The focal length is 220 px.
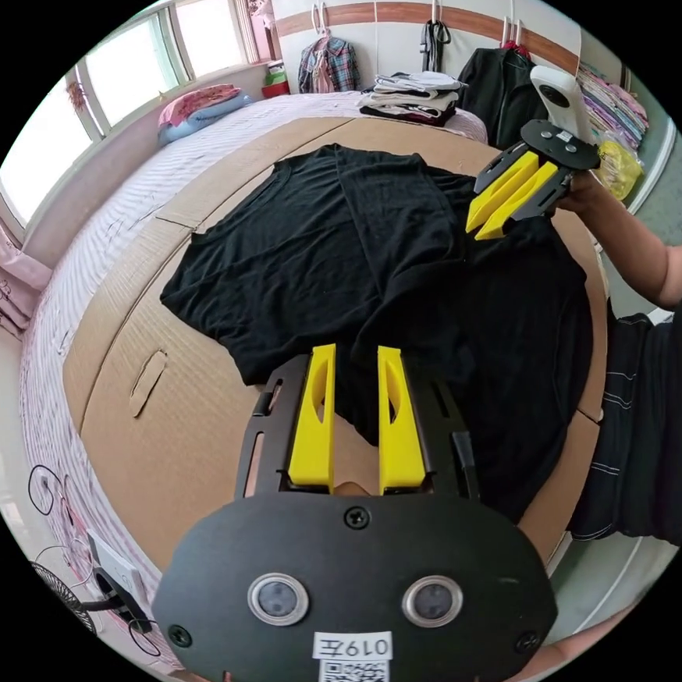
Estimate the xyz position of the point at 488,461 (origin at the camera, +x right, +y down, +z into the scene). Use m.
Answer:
(0.143, 0.117, 0.165)

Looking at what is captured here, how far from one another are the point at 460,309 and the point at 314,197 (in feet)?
0.984

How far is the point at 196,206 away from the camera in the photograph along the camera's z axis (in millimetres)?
402

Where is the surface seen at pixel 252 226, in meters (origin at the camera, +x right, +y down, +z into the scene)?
(-0.149, -0.190, 0.323)

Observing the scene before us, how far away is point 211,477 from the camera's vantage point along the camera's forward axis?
196 millimetres

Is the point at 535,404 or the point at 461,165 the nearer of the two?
the point at 535,404

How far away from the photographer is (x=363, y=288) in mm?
248

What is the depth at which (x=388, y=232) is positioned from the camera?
0.901 feet

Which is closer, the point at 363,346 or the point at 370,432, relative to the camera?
the point at 370,432

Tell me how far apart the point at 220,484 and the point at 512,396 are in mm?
335

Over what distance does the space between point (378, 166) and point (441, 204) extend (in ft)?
0.539

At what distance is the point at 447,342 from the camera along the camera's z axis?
8.37 inches

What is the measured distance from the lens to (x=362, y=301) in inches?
9.53

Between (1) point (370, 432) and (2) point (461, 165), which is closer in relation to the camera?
(1) point (370, 432)

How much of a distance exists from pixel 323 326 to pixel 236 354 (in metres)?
0.100

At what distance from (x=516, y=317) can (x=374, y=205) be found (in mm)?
261

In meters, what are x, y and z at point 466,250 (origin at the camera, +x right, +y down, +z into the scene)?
(0.167, -0.122, 0.252)

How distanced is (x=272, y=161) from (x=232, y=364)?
52.2 cm

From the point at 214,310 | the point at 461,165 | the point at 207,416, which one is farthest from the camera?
the point at 461,165

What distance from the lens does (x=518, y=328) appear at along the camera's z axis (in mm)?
215

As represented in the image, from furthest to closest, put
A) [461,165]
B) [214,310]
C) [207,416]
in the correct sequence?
1. [461,165]
2. [214,310]
3. [207,416]

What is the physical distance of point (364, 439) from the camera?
0.649 feet

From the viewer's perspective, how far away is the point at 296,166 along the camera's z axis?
396 millimetres
